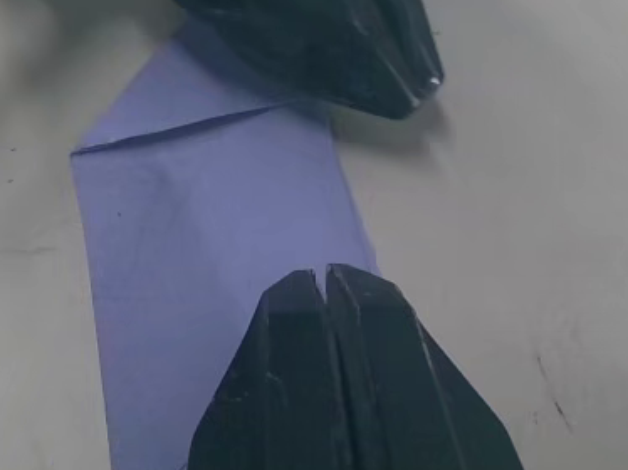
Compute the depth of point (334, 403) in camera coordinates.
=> approximately 68 millimeters
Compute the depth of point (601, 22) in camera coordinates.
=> approximately 135 millimeters
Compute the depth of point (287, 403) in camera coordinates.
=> approximately 68 millimeters
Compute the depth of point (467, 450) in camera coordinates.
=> approximately 66 millimeters
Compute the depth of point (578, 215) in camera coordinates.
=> approximately 113 millimeters
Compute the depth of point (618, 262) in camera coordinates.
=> approximately 110 millimeters
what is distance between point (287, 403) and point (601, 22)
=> approximately 109 millimeters
